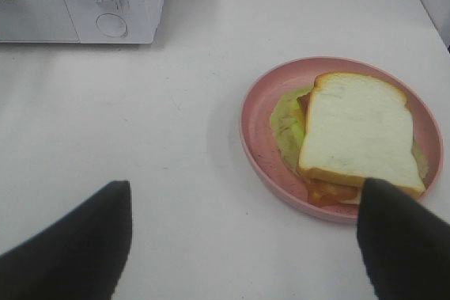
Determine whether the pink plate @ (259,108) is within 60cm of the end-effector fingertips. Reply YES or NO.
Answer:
YES.
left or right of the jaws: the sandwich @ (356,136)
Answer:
right
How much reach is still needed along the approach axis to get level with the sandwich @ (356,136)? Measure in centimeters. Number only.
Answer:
23.6
